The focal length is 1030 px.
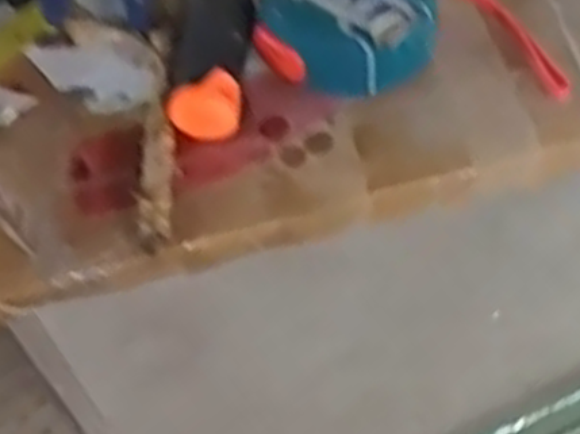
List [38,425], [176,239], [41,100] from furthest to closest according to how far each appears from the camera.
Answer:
[38,425], [41,100], [176,239]

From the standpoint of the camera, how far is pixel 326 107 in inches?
18.16

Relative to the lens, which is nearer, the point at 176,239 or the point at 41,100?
the point at 176,239

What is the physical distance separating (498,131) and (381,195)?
0.062m

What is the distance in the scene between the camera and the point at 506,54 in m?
0.465

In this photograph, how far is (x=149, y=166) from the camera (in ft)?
1.423

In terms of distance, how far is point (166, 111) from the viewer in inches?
17.41

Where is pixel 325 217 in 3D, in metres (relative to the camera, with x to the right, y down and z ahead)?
(0.015, 0.000, 0.440)

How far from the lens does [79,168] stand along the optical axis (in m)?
0.450

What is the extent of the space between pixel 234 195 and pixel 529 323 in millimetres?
505

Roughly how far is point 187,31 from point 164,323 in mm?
405

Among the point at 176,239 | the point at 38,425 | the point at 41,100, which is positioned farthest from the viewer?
the point at 38,425

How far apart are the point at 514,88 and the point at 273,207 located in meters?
0.123

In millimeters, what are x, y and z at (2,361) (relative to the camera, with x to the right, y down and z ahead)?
(-216, 110, 803)

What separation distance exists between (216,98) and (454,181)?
0.355 feet

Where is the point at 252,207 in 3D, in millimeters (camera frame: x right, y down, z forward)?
(-15, -4, 438)

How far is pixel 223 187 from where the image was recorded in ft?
1.456

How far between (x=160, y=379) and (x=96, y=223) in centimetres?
42.8

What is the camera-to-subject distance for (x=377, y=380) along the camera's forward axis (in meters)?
0.877

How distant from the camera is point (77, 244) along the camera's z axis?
0.431 meters

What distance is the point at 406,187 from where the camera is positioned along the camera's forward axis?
43.8cm

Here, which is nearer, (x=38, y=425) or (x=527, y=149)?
(x=527, y=149)
